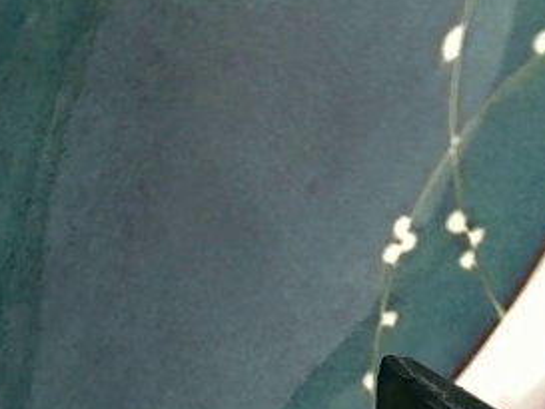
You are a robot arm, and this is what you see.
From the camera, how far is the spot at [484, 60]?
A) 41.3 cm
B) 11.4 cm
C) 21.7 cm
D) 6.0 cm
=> C
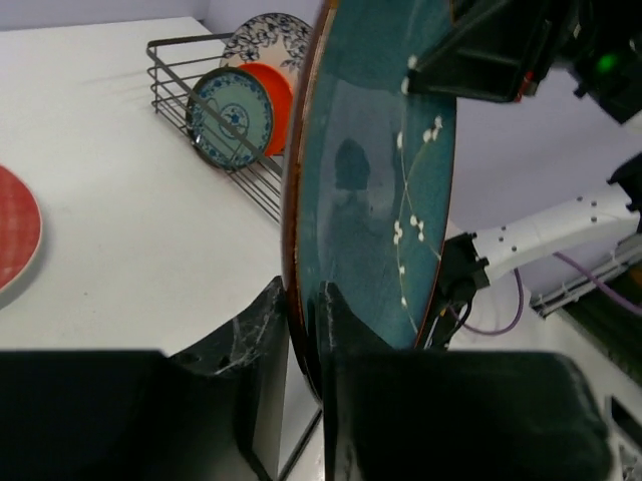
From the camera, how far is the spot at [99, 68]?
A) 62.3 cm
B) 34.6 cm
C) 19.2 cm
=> A
